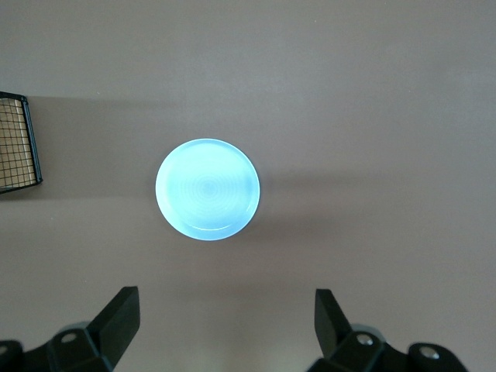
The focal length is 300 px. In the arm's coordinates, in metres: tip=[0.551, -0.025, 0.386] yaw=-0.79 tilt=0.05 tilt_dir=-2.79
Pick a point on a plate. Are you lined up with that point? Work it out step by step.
Plate: at (208, 188)
Going straight down, the gripper lands at: (246, 185)
Gap right in the picture ≈ -0.071 m
Gap up in the picture ≈ -0.006 m
Picture right, in the arm's axes = (cos(yaw), sin(yaw)) = (cos(-0.79), sin(-0.79)) = (0.704, -0.710)
Picture up, in the arm's axes = (-sin(yaw), cos(yaw)) = (0.710, 0.704)
Move = gap right × picture right + gap up × picture up = -0.071 × (0.704, -0.710) + (-0.006) × (0.710, 0.704) = (-0.054, 0.046) m
Goal = tip + move = (0.551, -0.025) + (-0.054, 0.046) = (0.497, 0.021) m
Length of the move = √((-0.054)² + 0.046²) = 0.071 m
Lined up (within 0.02 m)? 0.071 ≥ 0.02, so no
